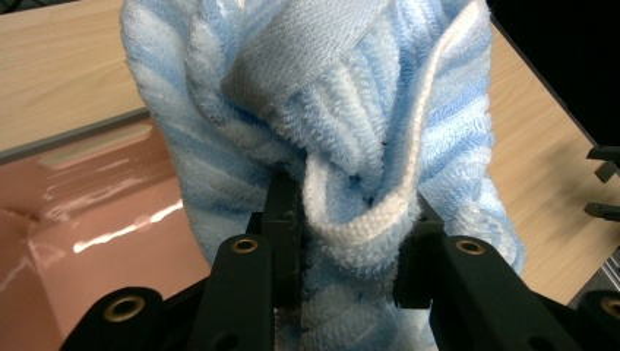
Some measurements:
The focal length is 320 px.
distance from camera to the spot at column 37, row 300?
25.8 cm, roughly.
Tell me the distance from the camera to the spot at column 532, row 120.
About 49.0 cm.
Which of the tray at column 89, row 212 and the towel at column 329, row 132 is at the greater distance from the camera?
I think the tray.
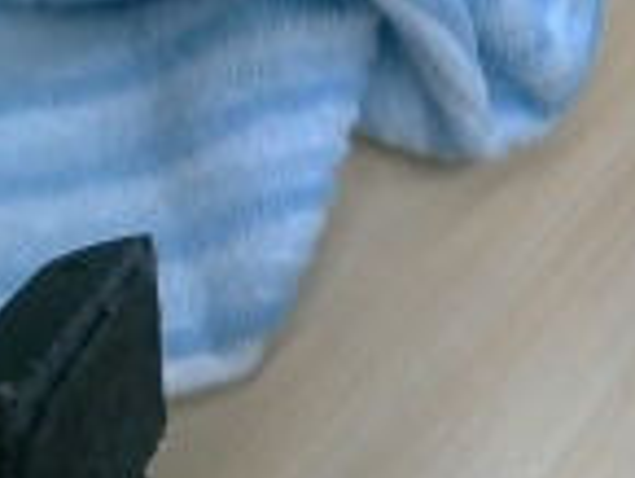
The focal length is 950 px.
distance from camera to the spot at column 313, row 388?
19.0 cm, roughly.
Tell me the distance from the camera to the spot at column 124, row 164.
About 19.2 cm.
